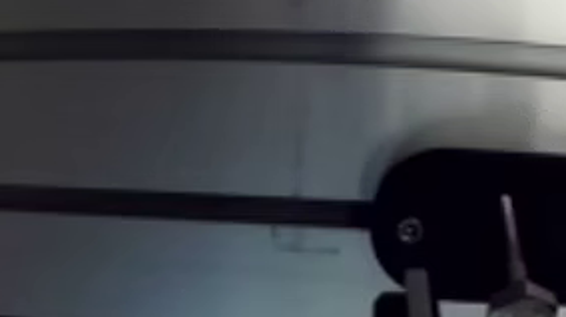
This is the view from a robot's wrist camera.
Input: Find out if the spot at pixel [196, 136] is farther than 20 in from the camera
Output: nope
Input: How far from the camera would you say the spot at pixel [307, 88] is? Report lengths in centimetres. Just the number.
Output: 21.7
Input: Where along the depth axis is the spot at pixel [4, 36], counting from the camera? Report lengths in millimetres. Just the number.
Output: 228
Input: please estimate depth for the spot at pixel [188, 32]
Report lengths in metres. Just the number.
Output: 0.221
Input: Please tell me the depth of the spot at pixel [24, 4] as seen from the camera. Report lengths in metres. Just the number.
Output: 0.219
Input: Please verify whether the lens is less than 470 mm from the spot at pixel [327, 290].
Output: yep
